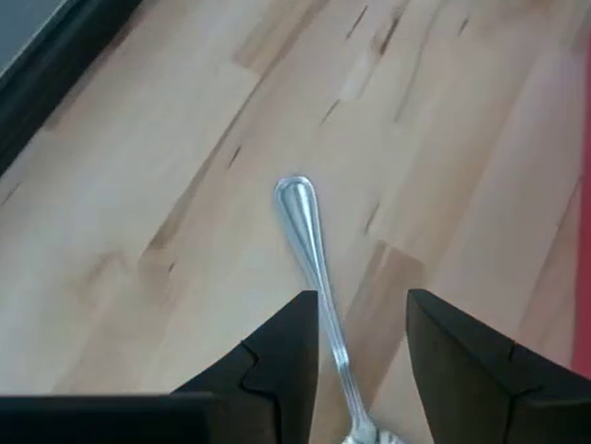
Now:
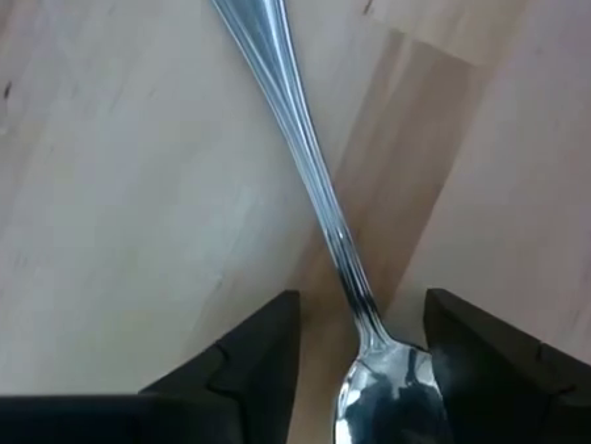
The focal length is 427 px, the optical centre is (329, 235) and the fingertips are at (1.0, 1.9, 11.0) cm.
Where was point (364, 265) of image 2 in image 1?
[356, 379]
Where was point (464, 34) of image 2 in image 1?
[420, 245]
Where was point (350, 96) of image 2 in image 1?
[354, 277]
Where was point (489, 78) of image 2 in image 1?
[433, 271]
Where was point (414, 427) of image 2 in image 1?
out of view
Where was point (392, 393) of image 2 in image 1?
out of view
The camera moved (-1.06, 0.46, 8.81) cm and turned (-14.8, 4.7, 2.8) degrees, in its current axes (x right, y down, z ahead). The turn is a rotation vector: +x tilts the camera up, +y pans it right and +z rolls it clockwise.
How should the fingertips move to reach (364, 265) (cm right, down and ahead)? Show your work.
In image 1: (356, 379)
Lens distortion: small
Corrected for the turn = (356, 379) rotated by (14.8, -4.7, -2.8) degrees = (324, 263)
Parallax in x = 324 - 364 = -40 px
Pixels from centre = 324 - 329 = -5 px
Depth = (focal length * move right - pixels from centre * move ahead) / parallax = (427 * (-1.06) - (-5) * 8.81) / (-40) = (-452.62 - (-44.05)) / (-40) = -408.57 / (-40) = 10.2 cm
Right of the camera = (x - centre x) * depth / focal length = (364 - 329) * 10.2 / 427 = 0.8 cm
Down from the camera = (y - centre y) * depth / focal length = (265 - 235) * 10.2 / 427 = 0.7 cm
Offset = (right, down, depth) - fingertips = (0.8, 0.7, 10.2) - (1.0, 1.9, 11.0) = (-0.2, -1.2, -0.8) cm
Between the fingers? maybe
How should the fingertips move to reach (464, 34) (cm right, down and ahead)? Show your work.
In image 1: (420, 245)
Lens distortion: small
Corrected for the turn = (420, 245) rotated by (14.8, -4.7, -2.8) degrees = (383, 130)
Parallax in y = 130 - 34 = 96 px
Pixels from centre = 130 - 235 = -105 px
Depth = (focal length * move down - pixels from centre * move ahead) / parallax = (427 * 0.46 - (-105) * 8.81) / 96 = (196.42 - (-925.05)) / 96 = 1121.47 / 96 = 11.7 cm
Right of the camera = (x - centre x) * depth / focal length = (464 - 329) * 11.7 / 427 = 3.7 cm
Down from the camera = (y - centre y) * depth / focal length = (34 - 235) * 11.7 / 427 = -5.5 cm
Offset = (right, down, depth) - fingertips = (3.7, -5.5, 11.7) - (1.0, 1.9, 11.0) = (2.7, -7.4, 0.7) cm
Between the fingers? no
